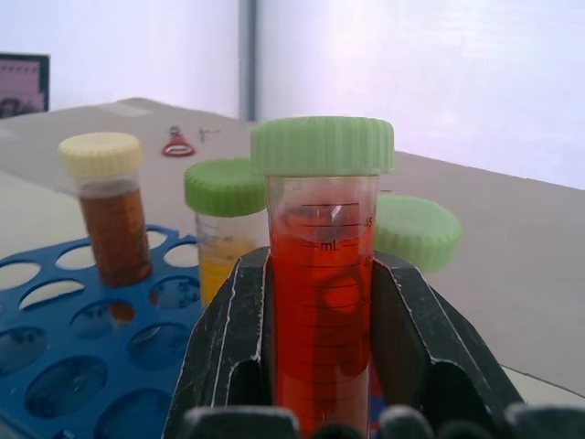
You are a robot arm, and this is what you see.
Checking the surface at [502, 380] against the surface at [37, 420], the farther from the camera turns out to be the surface at [37, 420].
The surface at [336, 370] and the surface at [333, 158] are 50 mm apart.
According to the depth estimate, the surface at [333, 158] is 73 mm from the camera.
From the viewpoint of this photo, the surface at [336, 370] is 86 mm away.
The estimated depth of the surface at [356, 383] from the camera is 89 mm.
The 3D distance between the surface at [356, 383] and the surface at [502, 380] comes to 39 mm.
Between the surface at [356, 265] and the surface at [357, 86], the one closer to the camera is the surface at [356, 265].
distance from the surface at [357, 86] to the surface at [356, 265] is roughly 859 mm
